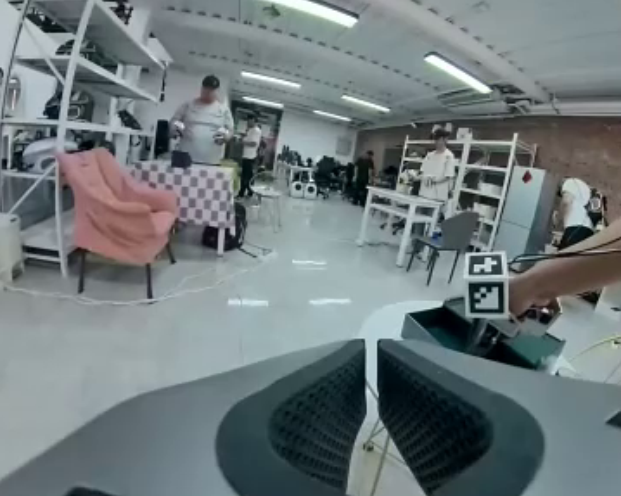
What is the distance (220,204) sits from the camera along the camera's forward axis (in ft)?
8.408

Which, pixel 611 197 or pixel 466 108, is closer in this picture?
pixel 611 197

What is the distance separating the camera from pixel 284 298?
7.175 feet

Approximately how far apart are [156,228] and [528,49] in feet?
15.761

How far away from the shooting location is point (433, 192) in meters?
3.567

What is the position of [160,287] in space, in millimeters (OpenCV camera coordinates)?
(-1192, 327, 2014)

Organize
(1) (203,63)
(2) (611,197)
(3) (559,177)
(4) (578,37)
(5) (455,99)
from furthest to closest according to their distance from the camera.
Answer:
(1) (203,63) > (5) (455,99) > (3) (559,177) > (2) (611,197) > (4) (578,37)

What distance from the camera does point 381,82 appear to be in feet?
17.029

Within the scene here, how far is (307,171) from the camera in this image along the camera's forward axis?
258.20 inches

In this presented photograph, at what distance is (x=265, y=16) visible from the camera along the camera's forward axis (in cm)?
338.6

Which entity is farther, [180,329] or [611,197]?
[611,197]

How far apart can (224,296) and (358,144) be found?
641.1 centimetres

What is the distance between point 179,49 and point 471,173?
740.1 cm

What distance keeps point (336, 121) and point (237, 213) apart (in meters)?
4.978

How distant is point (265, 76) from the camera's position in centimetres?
543.6

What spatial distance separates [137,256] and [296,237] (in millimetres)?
2370

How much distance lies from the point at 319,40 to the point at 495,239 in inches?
195.62

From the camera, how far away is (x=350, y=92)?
20.161ft

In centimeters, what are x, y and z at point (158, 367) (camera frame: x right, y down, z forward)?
(-80.9, 62.6, 128.7)

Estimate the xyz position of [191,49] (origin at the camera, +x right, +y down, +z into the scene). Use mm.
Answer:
(-3014, -4438, 4967)

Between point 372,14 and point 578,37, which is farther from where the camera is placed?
point 372,14

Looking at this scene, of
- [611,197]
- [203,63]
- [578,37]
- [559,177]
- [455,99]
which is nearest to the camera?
[578,37]

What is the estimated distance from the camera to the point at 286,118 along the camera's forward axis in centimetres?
640.9
